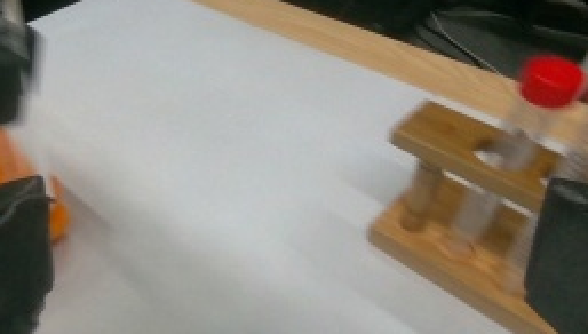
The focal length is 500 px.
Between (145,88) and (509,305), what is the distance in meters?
0.318

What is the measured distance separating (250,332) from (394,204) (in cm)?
11.5

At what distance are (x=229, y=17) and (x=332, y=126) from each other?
0.214 m

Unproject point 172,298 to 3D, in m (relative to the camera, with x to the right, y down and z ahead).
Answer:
(-0.067, 0.072, 0.267)

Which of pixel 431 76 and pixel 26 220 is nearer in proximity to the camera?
pixel 26 220

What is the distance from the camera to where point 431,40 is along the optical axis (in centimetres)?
182.5

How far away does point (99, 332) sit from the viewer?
0.817 feet

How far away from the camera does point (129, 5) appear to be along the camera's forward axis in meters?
0.547

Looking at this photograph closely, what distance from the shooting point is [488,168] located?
0.747ft

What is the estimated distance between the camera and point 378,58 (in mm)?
507

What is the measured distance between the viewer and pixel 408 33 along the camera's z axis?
1841 mm

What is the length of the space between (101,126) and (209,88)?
0.098m

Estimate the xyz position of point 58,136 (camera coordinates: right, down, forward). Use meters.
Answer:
(-0.184, -0.024, 0.369)

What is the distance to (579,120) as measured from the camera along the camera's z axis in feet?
1.421

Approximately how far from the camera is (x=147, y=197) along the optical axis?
32.3 centimetres

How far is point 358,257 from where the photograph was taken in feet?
0.963

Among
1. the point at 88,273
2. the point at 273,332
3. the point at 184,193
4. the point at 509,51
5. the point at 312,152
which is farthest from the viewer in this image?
the point at 509,51

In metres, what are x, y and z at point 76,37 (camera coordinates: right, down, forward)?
(-0.224, -0.134, 0.490)

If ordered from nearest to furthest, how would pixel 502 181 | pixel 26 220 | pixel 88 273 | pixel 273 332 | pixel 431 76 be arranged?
pixel 26 220 → pixel 502 181 → pixel 273 332 → pixel 88 273 → pixel 431 76

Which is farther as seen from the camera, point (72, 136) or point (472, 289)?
point (72, 136)

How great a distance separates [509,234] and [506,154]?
8.5cm

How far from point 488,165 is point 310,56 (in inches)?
10.60

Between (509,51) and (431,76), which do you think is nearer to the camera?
(431,76)
